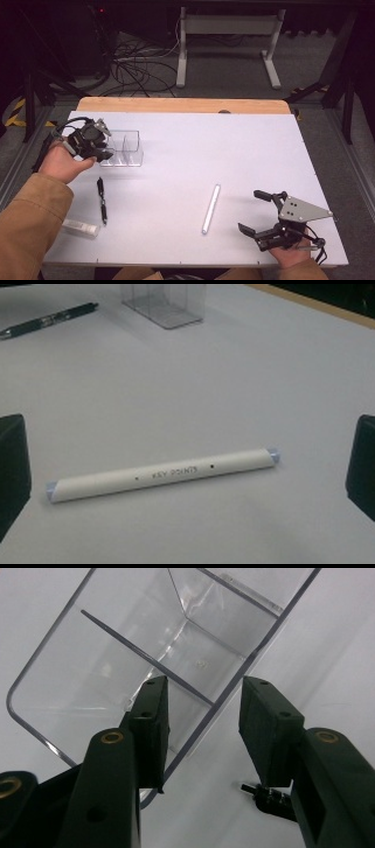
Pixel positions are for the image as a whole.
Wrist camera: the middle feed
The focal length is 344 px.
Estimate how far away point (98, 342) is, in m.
0.38
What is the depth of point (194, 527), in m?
0.19
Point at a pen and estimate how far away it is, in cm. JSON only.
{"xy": [47, 319], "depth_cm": 41.8}
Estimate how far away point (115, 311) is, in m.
0.47
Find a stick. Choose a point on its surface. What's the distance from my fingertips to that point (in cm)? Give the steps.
Where the fingertips would meet: pixel (178, 425), depth ≈ 11.2 cm
Stick: pixel (161, 473), depth ≈ 20.7 cm
Ahead = object depth − fingertip depth = 20.7 − 11.2 = 9.5 cm
Right of the fingertips ≈ -0.3 cm
Down from the fingertips ≈ 3.5 cm
Total distance = √(ahead² + right² + down²) = √(9.5² + (-0.3)² + 3.5²) = 10.1 cm
